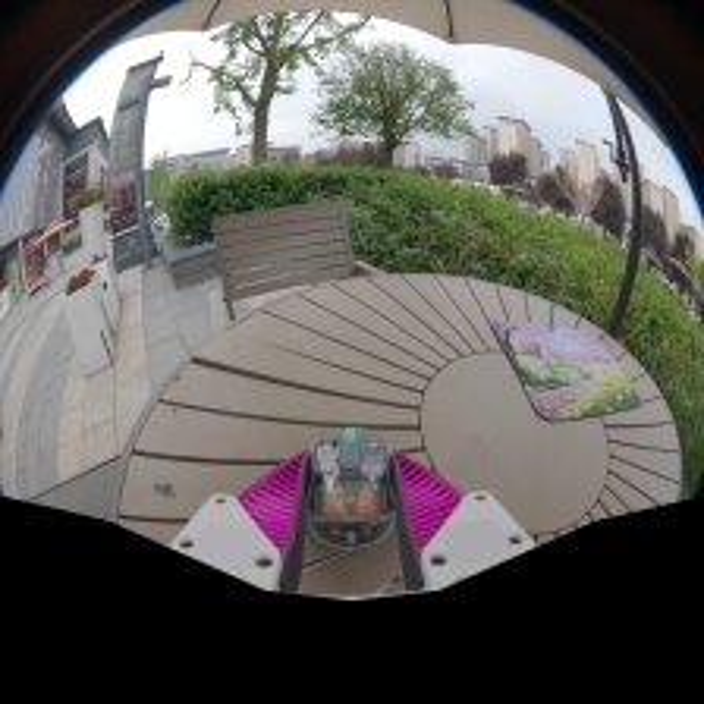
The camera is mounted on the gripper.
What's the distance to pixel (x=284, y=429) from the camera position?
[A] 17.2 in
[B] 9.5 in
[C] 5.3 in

B

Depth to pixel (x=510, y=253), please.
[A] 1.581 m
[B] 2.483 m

A

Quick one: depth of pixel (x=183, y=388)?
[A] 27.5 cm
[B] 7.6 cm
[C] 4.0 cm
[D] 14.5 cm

A

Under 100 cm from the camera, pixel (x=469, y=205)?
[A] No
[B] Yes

A

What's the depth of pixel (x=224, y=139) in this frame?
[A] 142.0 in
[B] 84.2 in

A

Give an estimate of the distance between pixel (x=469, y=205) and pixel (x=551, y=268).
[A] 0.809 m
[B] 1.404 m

B

